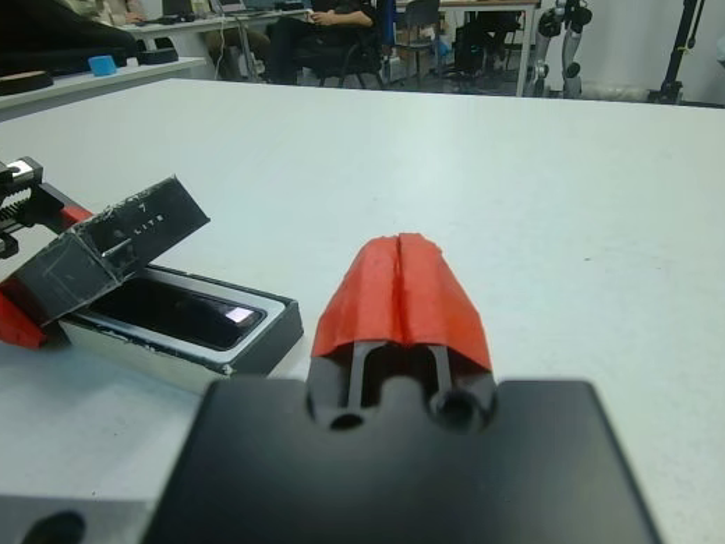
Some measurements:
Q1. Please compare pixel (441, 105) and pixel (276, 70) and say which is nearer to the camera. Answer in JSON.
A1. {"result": "pixel (441, 105)"}

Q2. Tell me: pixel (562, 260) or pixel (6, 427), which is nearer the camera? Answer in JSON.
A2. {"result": "pixel (6, 427)"}

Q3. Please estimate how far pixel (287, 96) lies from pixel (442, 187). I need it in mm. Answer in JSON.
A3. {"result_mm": 433}

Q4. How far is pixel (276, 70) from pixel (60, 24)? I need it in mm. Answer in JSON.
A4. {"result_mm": 1755}

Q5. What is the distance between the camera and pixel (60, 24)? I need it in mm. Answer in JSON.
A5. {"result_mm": 961}

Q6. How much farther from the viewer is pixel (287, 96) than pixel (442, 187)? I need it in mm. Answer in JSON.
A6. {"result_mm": 333}

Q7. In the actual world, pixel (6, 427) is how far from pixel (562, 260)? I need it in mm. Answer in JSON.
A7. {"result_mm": 285}

